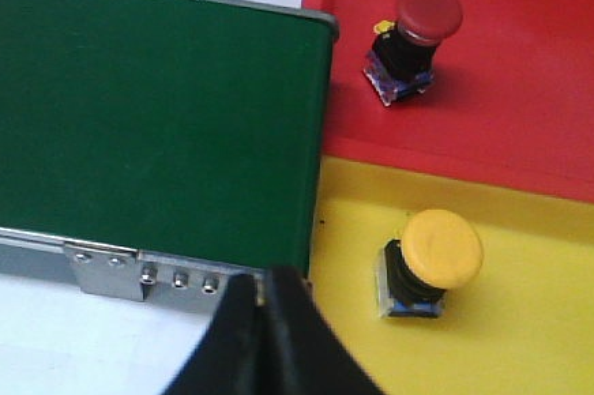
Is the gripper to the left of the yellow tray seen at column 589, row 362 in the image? yep
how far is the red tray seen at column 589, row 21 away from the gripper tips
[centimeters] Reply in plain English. The straight-line distance between the gripper tips and the red tray seen at column 589, row 21 is 44.8 centimeters.
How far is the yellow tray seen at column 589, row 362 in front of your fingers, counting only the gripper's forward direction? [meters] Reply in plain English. The yellow tray seen at column 589, row 362 lies ahead of the gripper tips, along the gripper axis, by 0.199 meters.
